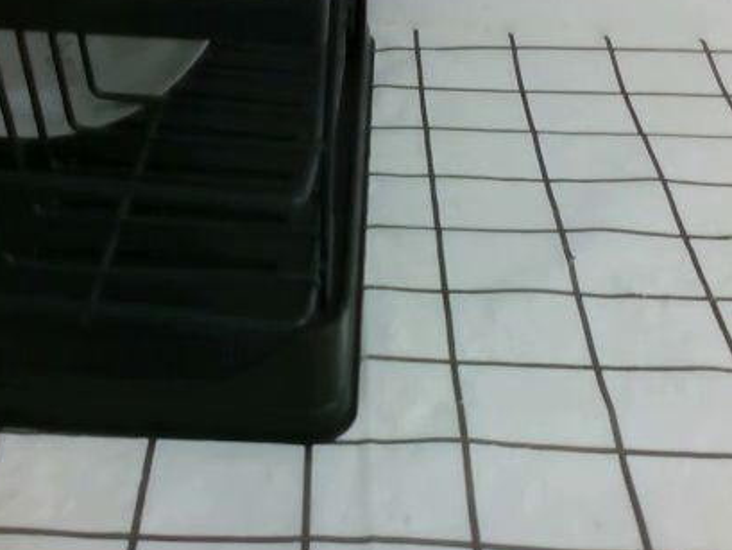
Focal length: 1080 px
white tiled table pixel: <553, 429>
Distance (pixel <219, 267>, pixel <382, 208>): 111 mm
